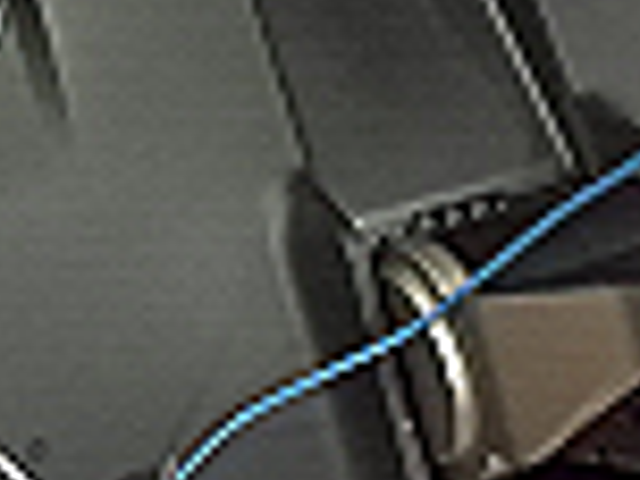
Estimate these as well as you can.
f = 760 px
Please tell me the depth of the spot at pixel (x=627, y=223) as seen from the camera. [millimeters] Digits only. 357
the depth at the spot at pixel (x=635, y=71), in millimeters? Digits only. 531
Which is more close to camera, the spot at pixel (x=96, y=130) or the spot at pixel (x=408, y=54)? spot at pixel (x=96, y=130)
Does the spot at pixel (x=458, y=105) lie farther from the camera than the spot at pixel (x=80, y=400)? Yes
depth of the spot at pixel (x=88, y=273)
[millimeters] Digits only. 397
